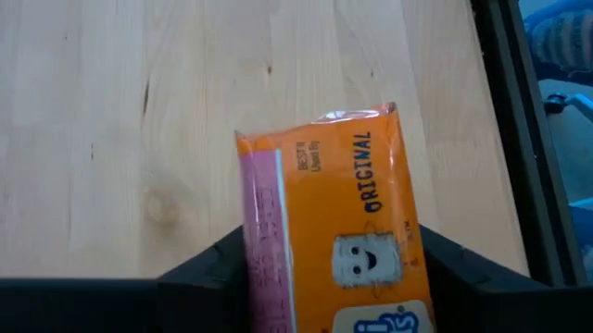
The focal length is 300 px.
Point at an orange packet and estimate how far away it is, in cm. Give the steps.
Location: (330, 230)
Edge pixels: (244, 233), (416, 217)
Span in pixels = √((416 - 244)² + (233 - 217)²) = 173 px
Actual span ≈ 3.8 cm
Depth = focal length × actual span / span in pixels = 300 × 3.8 / 173 = 6.6 cm
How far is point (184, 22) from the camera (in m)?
0.218
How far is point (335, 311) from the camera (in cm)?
6.1
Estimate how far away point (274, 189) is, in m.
0.066
